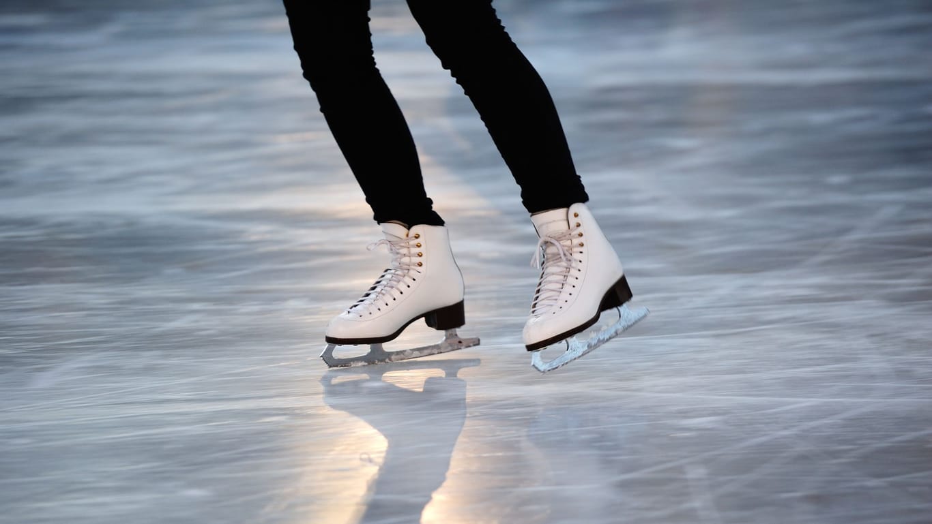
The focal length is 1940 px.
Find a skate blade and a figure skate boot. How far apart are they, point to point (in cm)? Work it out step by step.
Skate blade: pixel (401, 353), depth: about 347.1 cm
Figure skate boot: pixel (574, 287), depth: about 332.3 cm
Difference in the image plane: about 32.6 cm
Depth difference = 347.1 - 332.3 = 14.8 cm
Straight-line distance = sqrt(difference in the image plane^2 + depth difference^2) = sqrt(32.6^2 + 14.8^2) = 35.8 cm
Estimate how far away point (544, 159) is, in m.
3.32
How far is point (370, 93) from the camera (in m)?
3.46
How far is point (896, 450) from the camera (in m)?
2.68
